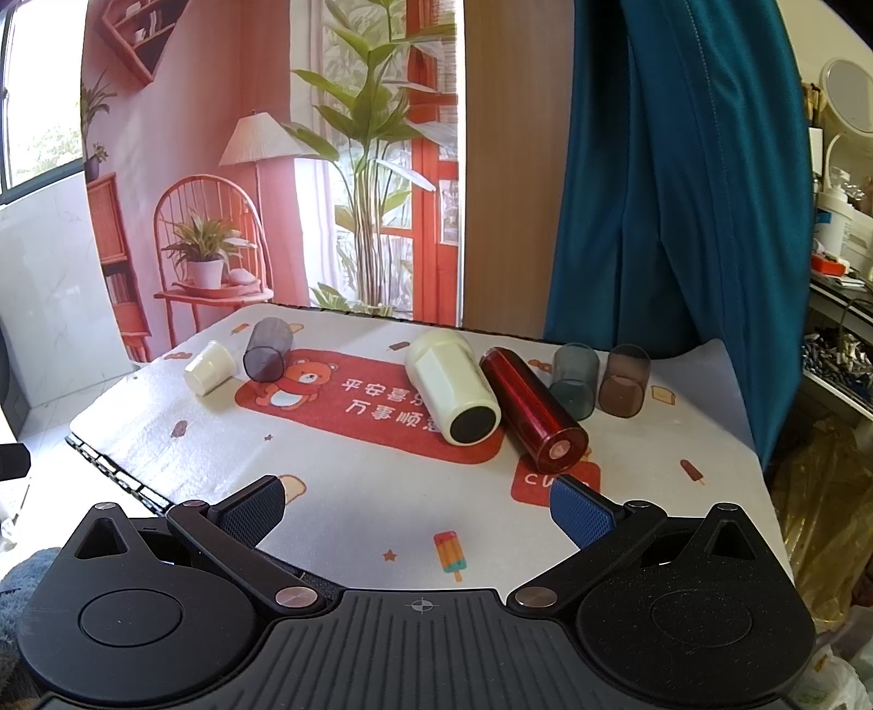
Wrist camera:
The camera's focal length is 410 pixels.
**Which way does the brown cup at pixel (625, 380) need to move, left or right, to be horizontally centred in the photo?**
left

**Hey, can you tell me if the red cup at pixel (535, 410) is narrower than 13 cm?**
Yes

**Does the grey-blue cup at pixel (573, 377) have to move left or right to be centred horizontally in the picture?**
left

**Which horizontal direction does the large cream cup at pixel (453, 383) take toward the brown cup at pixel (625, 380) in this image, right or left?**
right

**what's the camera-frame offset from the red cup at pixel (535, 410) to the smoky grey cup at pixel (268, 350) (left/right, up/down, forward/back)? (in cm) Positive means right and down and forward.**
[-34.4, -7.6, 13.8]

